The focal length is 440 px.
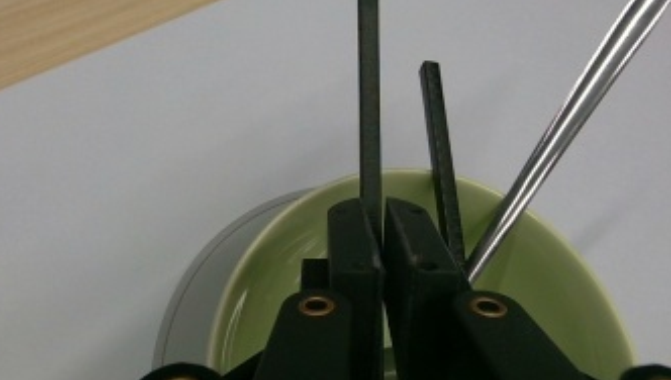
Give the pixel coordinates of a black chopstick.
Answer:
(368, 93)

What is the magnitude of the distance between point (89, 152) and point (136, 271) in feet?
0.21

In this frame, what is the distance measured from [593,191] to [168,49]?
0.808 feet

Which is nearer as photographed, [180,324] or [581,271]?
[581,271]

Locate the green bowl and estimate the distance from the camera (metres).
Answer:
[554, 267], 0.145 metres

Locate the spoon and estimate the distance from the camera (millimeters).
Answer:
(570, 116), 138 millimeters

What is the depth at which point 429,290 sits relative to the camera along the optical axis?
0.248 ft

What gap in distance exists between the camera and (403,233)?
0.09 metres

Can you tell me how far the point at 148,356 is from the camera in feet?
0.55

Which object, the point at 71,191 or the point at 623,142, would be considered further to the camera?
the point at 623,142

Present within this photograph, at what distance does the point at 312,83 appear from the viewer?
246 mm

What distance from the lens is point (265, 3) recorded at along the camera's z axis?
0.886ft

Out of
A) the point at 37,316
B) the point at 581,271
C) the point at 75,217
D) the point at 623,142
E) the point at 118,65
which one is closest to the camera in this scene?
the point at 581,271

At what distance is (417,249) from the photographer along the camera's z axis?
8.3 centimetres

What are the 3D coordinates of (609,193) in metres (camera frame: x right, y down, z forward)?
(0.152, 0.002, 0.242)

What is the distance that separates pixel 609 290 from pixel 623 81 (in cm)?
15.1

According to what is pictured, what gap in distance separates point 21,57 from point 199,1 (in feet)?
0.35

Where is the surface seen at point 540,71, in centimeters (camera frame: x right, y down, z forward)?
(13.0, -7.5, 28.0)

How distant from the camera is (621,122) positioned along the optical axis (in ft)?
0.89

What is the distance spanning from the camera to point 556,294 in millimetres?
147
